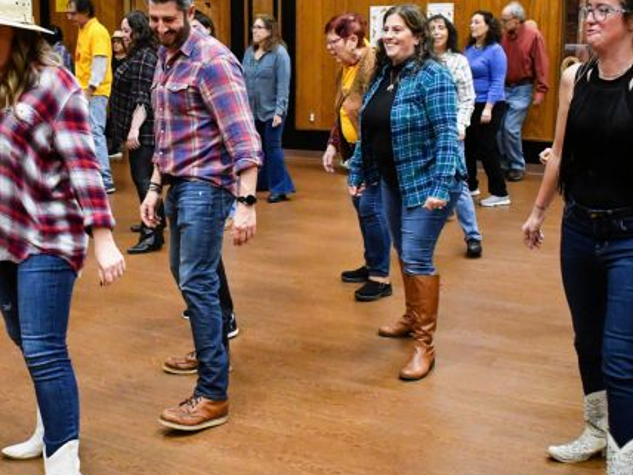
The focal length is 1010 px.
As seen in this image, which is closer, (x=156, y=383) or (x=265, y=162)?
(x=156, y=383)

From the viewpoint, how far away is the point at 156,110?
3646mm

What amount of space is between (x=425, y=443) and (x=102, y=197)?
147 centimetres

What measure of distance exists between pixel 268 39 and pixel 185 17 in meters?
5.19

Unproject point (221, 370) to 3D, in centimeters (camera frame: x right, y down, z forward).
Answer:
(-34, 48, 361)

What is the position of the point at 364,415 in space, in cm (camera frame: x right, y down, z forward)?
(18, 66, 376)

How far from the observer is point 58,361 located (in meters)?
2.77

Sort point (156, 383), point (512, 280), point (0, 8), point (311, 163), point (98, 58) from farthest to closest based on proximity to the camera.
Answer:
point (311, 163)
point (98, 58)
point (512, 280)
point (156, 383)
point (0, 8)

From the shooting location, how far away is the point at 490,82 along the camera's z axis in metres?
8.93

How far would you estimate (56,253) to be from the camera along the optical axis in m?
2.70

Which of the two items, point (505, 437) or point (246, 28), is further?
point (246, 28)

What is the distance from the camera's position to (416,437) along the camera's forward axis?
3.54 m

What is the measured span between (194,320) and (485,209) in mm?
5136

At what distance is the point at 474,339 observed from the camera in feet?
15.5

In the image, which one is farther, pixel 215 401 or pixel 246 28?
pixel 246 28

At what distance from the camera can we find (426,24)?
4.09 m

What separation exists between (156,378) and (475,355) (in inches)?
55.4

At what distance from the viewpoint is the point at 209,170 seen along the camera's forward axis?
3.51 meters

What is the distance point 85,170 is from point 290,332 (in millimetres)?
2301

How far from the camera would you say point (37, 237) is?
2688 mm

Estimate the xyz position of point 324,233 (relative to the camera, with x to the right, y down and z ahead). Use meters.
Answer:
(0.06, -0.03, 7.31)

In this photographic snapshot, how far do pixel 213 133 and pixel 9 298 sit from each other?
39.5 inches

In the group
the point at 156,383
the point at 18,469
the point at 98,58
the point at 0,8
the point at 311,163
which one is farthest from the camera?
the point at 311,163
